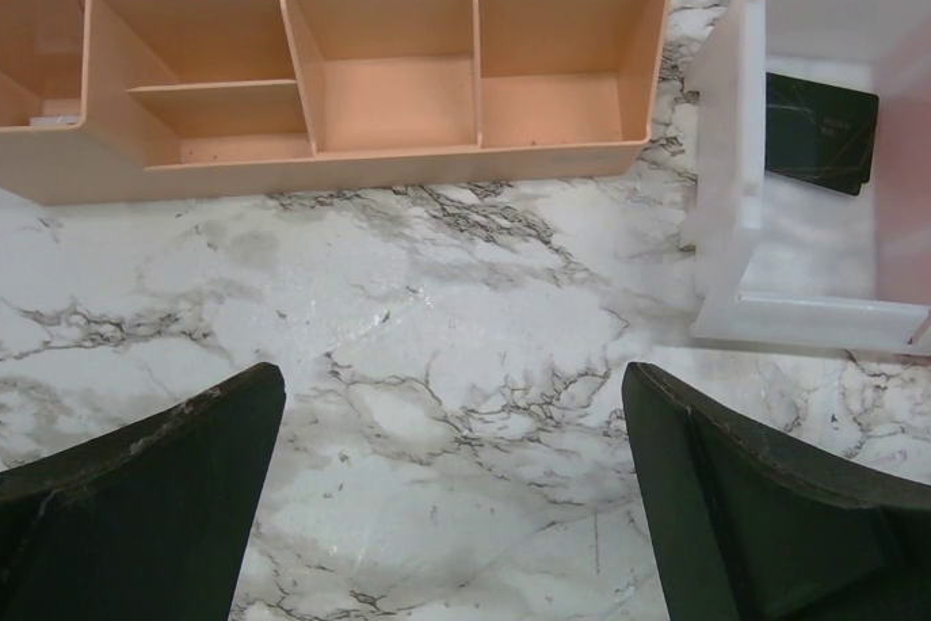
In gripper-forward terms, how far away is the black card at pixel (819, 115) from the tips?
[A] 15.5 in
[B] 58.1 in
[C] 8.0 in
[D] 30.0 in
C
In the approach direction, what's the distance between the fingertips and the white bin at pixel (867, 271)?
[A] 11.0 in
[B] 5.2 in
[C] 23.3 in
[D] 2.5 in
B
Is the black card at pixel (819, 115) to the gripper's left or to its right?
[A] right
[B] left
A
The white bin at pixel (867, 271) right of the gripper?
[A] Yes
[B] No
A
